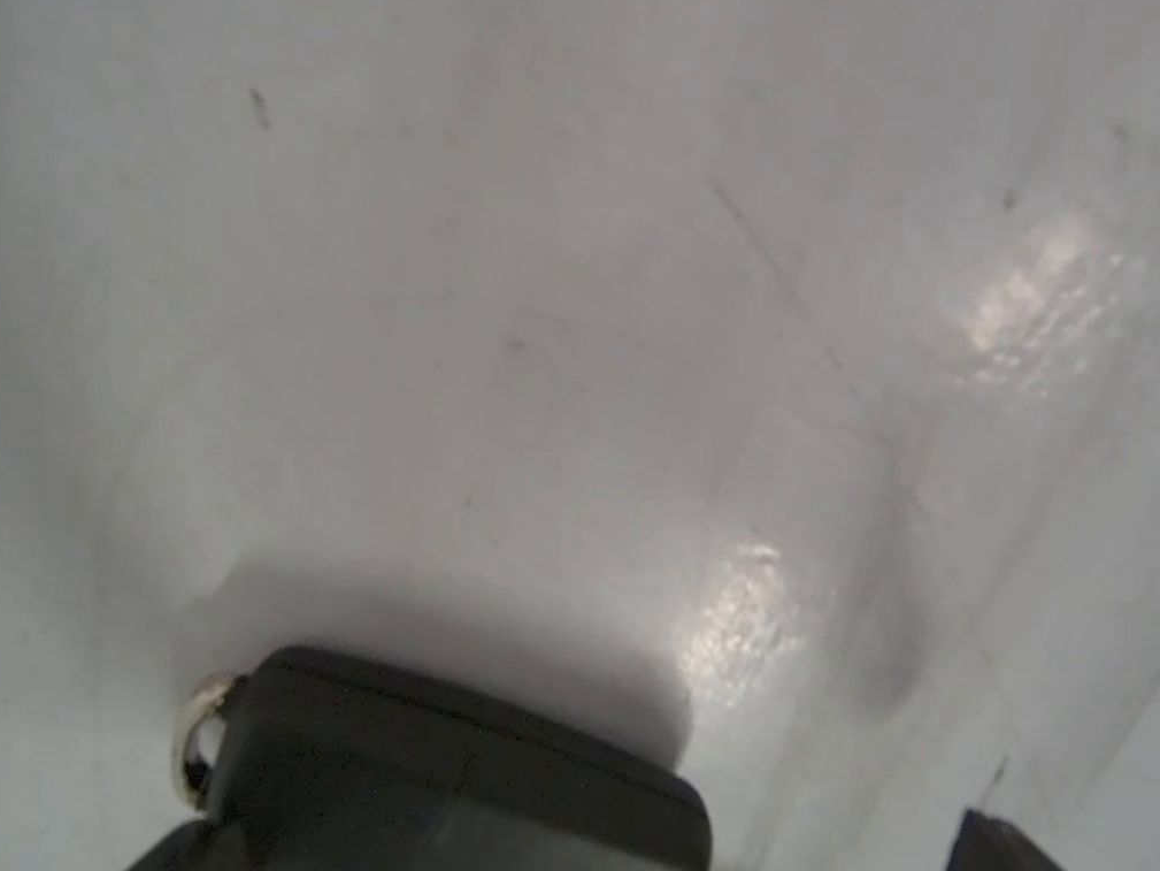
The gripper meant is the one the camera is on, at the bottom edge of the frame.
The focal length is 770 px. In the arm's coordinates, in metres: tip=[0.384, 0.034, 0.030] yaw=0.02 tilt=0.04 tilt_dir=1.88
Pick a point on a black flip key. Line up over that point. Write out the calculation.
Black flip key: at (446, 819)
Going straight down, the gripper lands at: (607, 860)
Error right in the image ≈ -0.020 m
Error up in the image ≈ 0.004 m
Image right, in the arm's axes = (cos(yaw), sin(yaw)) = (cos(0.02), sin(0.02)) = (1.000, 0.020)
Image up, in the arm's axes = (-sin(yaw), cos(yaw)) = (-0.020, 1.000)
Move = error right × image right + error up × image up = -0.020 × (1.000, 0.020) + 0.004 × (-0.020, 1.000) = (-0.020, 0.004) m
Target = tip + move = (0.384, 0.034) + (-0.020, 0.004) = (0.364, 0.038) m
Length of the move = √((-0.020)² + 0.004²) = 0.02040 m
Lined up to begin with (within 0.02 m)? 0.02040 ≥ 0.02, so no
